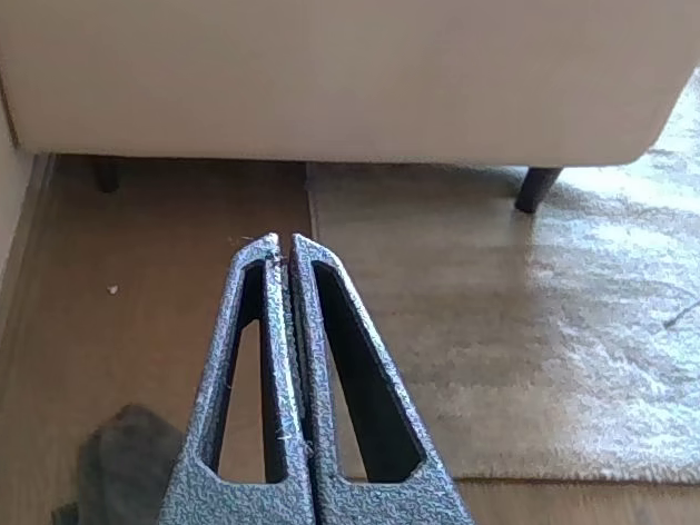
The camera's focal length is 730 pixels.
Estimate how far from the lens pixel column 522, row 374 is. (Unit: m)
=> 0.97m.
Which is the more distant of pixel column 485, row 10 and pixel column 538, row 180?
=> Pixel column 538, row 180.
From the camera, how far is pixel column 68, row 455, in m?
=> 0.79m.
